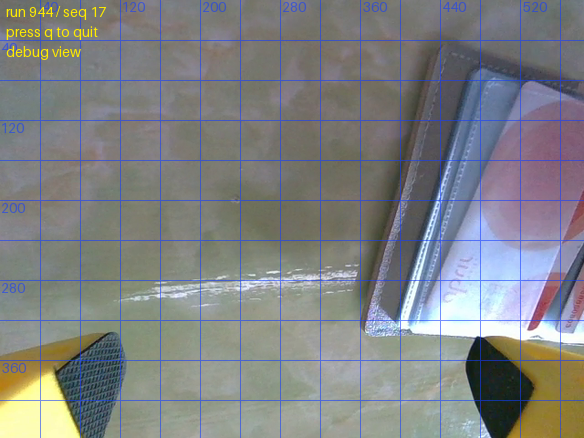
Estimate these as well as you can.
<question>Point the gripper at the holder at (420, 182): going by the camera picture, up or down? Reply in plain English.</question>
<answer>Go up to aim at the holder at (420, 182).</answer>
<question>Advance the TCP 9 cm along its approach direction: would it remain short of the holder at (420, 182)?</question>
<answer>No.</answer>
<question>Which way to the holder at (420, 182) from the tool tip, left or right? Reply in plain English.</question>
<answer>It's right for the holder at (420, 182).</answer>
